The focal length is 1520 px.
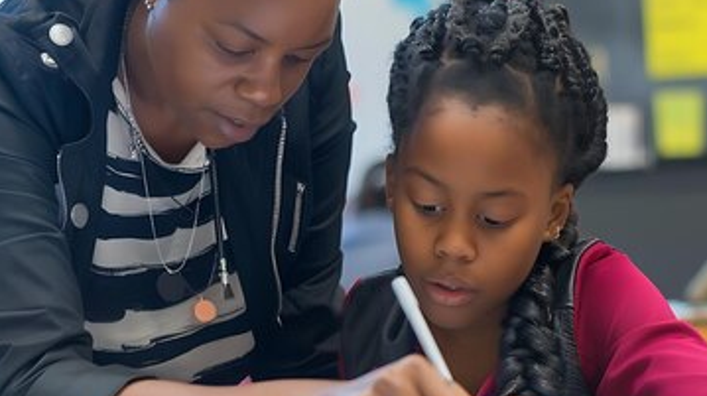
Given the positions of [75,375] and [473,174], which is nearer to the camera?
[75,375]

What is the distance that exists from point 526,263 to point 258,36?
0.31 m

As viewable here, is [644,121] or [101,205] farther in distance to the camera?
[644,121]

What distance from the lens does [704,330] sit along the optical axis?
2481 mm

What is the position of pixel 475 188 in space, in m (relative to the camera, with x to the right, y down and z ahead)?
(0.10, -0.01, 1.29)

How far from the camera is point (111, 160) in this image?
1.36 metres

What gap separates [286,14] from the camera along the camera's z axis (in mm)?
1205

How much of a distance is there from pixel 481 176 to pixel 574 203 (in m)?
0.15

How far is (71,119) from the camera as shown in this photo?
1303mm

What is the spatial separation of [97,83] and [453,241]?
334 mm

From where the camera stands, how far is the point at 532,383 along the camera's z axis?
1.26 m

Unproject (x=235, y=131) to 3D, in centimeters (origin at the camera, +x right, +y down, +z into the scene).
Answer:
(-10, -6, 128)

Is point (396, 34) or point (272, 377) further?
point (396, 34)

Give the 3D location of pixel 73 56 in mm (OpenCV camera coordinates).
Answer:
(-236, -120, 1282)

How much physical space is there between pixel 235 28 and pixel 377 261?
4.66ft

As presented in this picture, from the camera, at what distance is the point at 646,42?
4.71 metres

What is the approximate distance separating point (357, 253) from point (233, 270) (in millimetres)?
1218

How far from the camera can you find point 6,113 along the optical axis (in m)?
1.21

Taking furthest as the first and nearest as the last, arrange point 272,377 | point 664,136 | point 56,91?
point 664,136
point 272,377
point 56,91

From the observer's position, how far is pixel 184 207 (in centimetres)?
143

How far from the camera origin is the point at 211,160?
1.44 meters

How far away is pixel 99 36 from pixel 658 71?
3575 millimetres

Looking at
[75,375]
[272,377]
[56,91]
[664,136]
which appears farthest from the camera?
[664,136]
